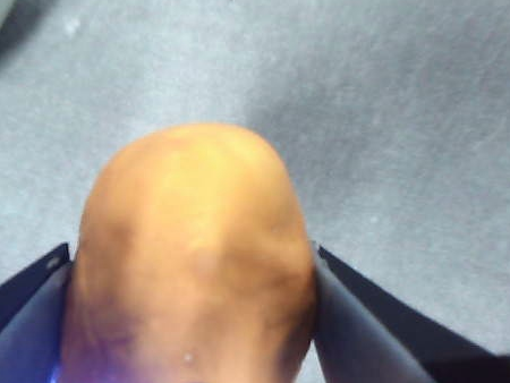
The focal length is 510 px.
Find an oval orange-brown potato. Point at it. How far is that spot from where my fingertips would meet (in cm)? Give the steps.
Where the fingertips would meet: at (188, 256), depth ≈ 13.4 cm
Oval orange-brown potato: at (192, 292), depth ≈ 10.0 cm
Ahead = object depth - fingertip depth = 10.0 - 13.4 = -3.4 cm
Right of the fingertips ≈ 0.1 cm
Down from the fingertips ≈ 0.1 cm
Straight-line distance = sqrt(ahead^2 + right^2 + down^2) = sqrt((-3.4)^2 + 0.1^2 + 0.1^2) = 3.4 cm
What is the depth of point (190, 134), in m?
0.121
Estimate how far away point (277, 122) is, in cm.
26.6
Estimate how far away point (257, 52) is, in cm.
27.0
